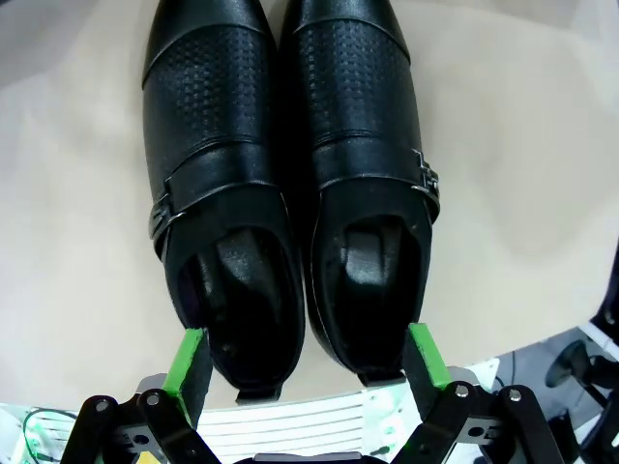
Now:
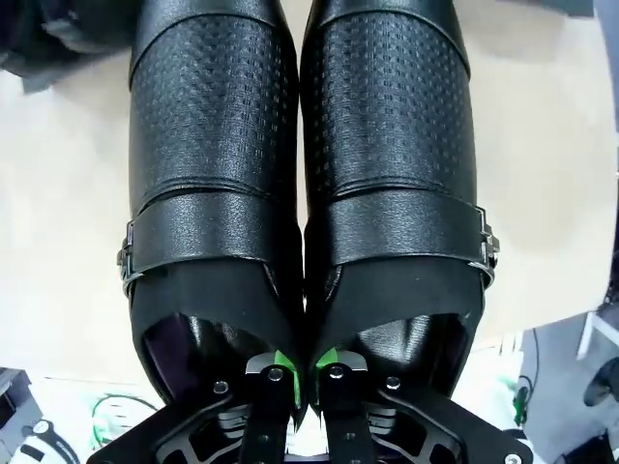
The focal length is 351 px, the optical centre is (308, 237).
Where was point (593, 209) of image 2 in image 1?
[602, 206]
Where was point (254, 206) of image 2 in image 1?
moved
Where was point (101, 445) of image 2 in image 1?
[37, 460]
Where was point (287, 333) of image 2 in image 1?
moved
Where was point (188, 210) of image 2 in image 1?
moved
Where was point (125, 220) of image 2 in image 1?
[3, 221]
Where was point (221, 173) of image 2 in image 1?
moved
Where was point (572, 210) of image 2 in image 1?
[580, 207]
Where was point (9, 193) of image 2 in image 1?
out of view
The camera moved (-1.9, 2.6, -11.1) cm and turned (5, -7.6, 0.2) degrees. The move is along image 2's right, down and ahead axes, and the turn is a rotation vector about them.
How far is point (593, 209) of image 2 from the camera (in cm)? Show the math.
In image 1: (602, 206)
Lens distortion: too large to triangulate
Estimated depth ≈ 35.8 cm
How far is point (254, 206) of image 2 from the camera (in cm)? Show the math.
In image 1: it moved, so can't triangulate
Estimated depth ≈ 10.8 cm
